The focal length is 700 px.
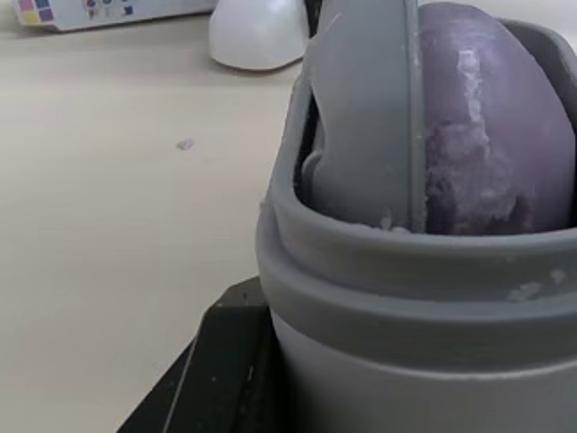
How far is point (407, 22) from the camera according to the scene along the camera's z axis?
7.1cm

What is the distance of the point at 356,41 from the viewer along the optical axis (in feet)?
0.240

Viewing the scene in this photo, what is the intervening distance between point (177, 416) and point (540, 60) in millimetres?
65

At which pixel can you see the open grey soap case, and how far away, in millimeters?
(459, 407), 62 millimeters

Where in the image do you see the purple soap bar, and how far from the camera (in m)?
(496, 144), 0.068 m

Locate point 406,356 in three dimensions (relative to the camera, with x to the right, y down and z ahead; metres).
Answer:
(0.010, 0.012, 0.060)

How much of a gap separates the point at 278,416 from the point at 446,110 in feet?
0.123

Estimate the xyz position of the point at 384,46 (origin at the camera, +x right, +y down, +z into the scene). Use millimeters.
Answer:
(10, -17, 70)

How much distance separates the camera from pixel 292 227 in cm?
6.3

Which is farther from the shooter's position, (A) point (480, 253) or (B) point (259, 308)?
(B) point (259, 308)

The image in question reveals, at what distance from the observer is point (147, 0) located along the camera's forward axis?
0.384m

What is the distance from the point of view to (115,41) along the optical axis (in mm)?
373

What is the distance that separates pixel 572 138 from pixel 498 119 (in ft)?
0.039

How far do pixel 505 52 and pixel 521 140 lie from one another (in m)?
0.012

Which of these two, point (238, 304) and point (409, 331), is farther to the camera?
point (238, 304)

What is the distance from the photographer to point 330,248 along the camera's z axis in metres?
0.060

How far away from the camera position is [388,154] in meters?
0.066

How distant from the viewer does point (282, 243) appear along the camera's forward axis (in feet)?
0.222
